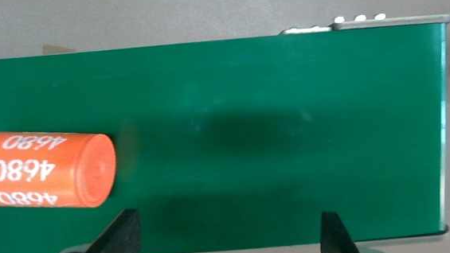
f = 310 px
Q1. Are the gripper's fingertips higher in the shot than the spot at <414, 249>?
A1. Yes.

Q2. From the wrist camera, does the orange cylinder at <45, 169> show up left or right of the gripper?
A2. Left.

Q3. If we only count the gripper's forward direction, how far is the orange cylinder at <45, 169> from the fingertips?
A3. ~1.2 centimetres.

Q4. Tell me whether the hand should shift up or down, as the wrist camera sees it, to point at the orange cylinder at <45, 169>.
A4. Up.

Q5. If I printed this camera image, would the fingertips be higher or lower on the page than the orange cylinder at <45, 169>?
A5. Lower.

